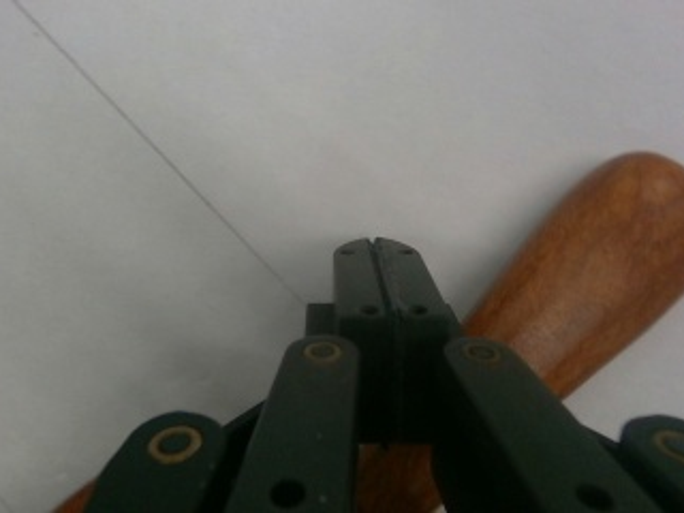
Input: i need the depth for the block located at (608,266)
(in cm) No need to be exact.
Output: about 10 cm
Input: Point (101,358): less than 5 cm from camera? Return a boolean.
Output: false
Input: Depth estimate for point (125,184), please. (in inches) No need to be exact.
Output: about 5 in
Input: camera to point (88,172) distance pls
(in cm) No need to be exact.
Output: about 12 cm
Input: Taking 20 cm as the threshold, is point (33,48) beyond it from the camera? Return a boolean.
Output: false
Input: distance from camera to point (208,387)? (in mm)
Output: about 114 mm
